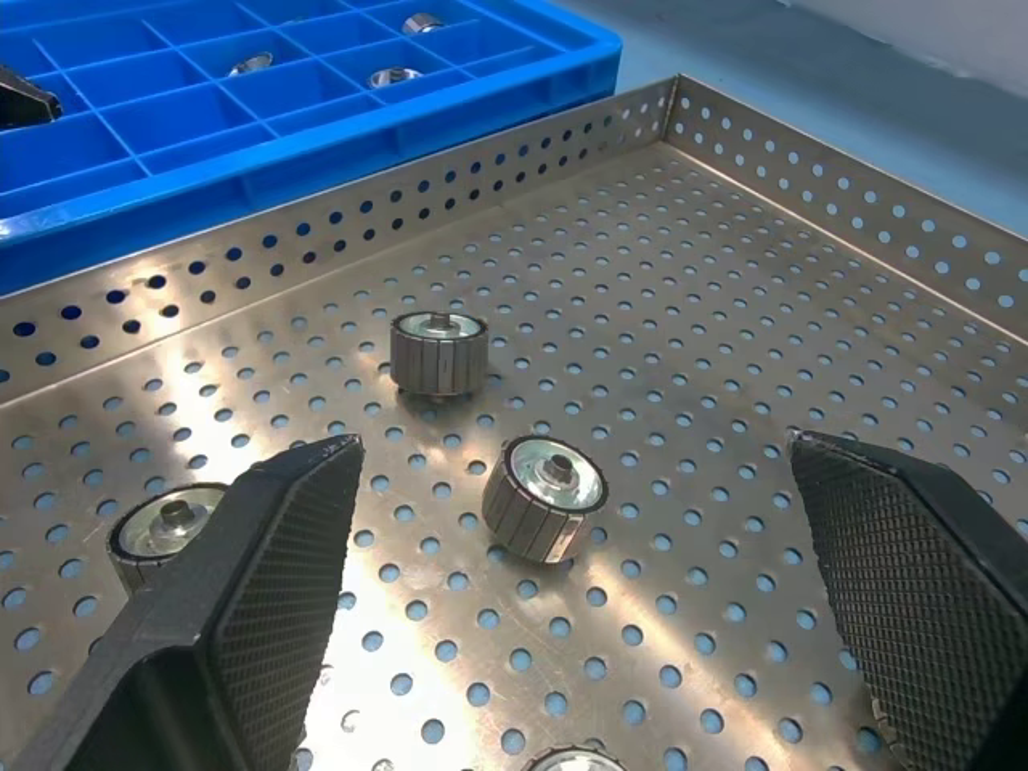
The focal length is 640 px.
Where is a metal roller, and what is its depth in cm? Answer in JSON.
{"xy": [543, 498], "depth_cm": 19.3}
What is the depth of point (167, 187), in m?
0.246
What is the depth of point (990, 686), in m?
0.061
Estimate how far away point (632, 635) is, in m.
0.199
